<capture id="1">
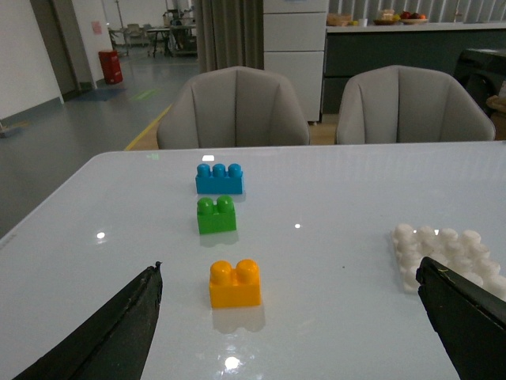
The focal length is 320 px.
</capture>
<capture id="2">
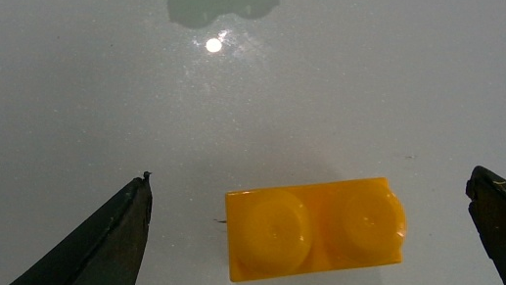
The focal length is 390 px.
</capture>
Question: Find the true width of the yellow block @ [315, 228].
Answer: about 2.9 cm

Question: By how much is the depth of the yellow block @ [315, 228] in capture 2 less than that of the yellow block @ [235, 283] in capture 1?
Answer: 25.1 cm

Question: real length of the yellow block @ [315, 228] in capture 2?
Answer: about 5.8 cm

